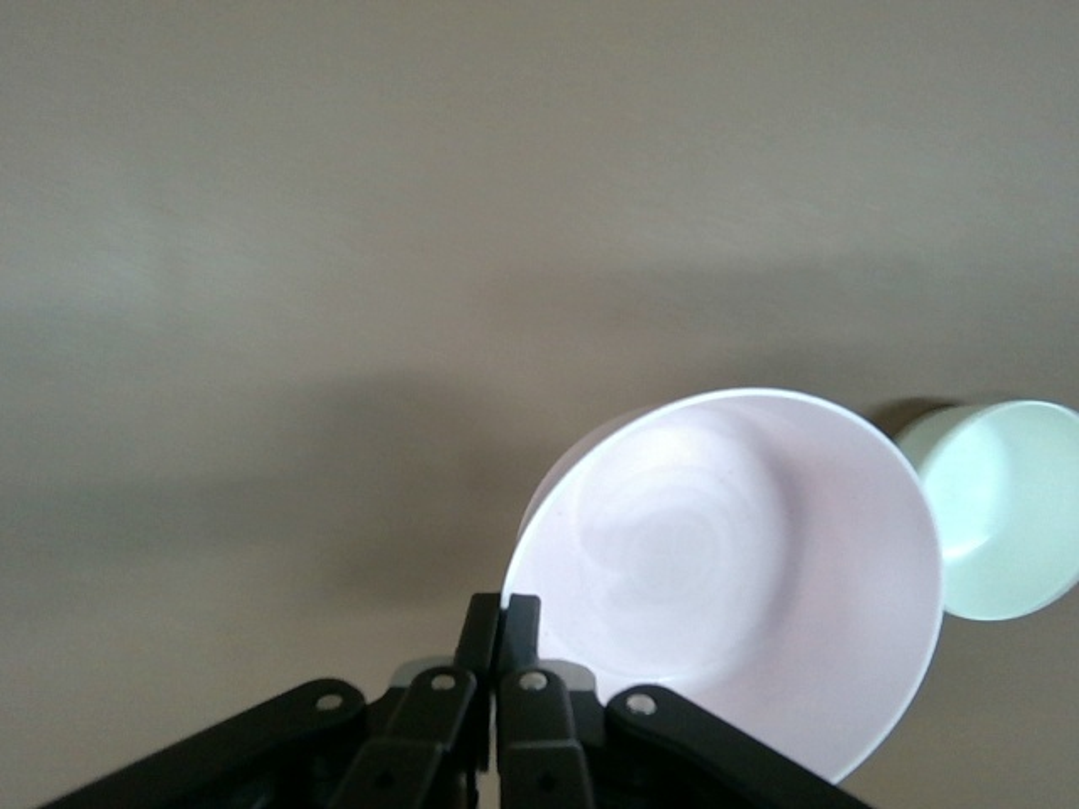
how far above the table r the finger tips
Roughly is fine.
173 millimetres
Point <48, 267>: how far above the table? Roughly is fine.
0 millimetres
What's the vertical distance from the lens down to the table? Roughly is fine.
323 millimetres
